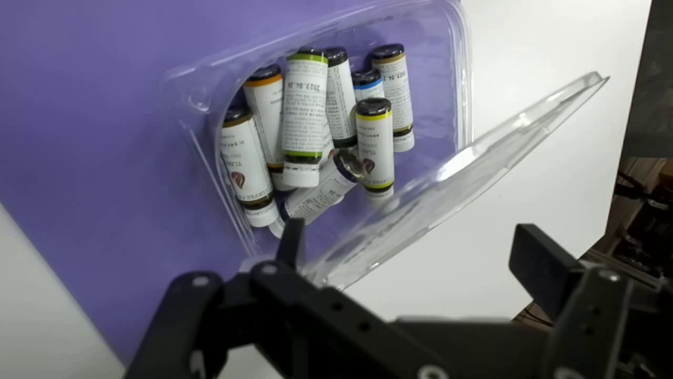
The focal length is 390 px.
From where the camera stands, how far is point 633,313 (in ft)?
0.367

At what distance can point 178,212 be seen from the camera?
0.807ft

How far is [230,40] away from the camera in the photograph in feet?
0.729

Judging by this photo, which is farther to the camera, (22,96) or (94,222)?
(94,222)

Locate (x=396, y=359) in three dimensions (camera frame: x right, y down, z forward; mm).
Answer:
(11, 32, 73)

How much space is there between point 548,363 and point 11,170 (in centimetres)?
23.6

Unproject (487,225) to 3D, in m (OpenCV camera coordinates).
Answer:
(0.181, 0.041, 0.467)

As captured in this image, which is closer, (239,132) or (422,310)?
(239,132)

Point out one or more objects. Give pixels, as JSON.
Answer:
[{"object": "clear bowl", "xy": [462, 79]}]

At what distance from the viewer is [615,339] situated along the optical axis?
83mm

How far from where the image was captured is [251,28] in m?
0.226

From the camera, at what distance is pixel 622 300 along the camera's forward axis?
9.9cm

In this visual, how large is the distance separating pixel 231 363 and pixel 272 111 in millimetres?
220

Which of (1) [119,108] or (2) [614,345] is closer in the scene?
(2) [614,345]

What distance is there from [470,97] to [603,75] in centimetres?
25.1

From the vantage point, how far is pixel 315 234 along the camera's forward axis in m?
0.316

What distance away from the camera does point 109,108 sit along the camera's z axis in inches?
7.97

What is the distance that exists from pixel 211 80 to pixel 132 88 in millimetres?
42
